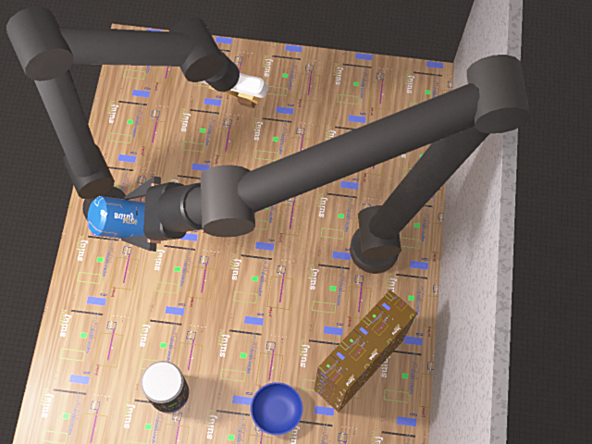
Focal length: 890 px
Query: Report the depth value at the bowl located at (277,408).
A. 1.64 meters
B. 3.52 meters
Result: A. 1.64 meters
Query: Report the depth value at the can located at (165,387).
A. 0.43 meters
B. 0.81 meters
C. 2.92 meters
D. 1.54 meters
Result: D. 1.54 meters
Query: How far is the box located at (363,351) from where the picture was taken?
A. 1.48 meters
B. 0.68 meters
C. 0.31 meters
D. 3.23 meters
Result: A. 1.48 meters
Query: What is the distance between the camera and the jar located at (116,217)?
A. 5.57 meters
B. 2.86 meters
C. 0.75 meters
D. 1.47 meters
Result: D. 1.47 meters
